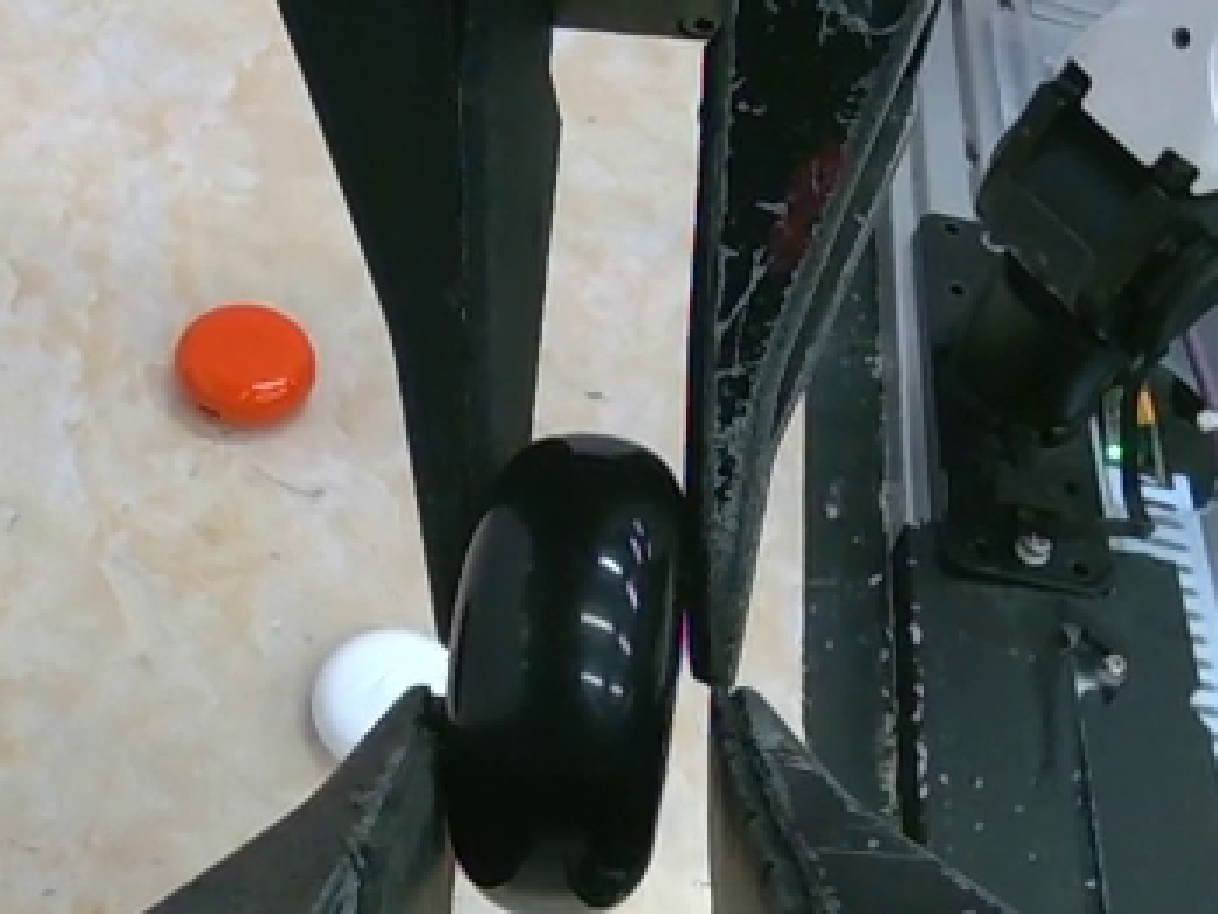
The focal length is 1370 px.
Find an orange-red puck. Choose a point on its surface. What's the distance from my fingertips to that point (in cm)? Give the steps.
Where the fingertips would meet: pixel (586, 724), depth ~ 14.9 cm
Orange-red puck: pixel (246, 355), depth ~ 48.3 cm
Forward = object depth - fingertip depth = 48.3 - 14.9 = 33.4 cm
Right of the fingertips ~ -11.8 cm
Down from the fingertips ~ -8.7 cm
Total distance = sqrt(forward**2 + right**2 + down**2) = sqrt(33.4**2 + (-11.8)**2 + (-8.7)**2) = 36.5 cm
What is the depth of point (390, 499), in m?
0.485
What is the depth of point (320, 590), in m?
0.458
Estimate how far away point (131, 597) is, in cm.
44.2
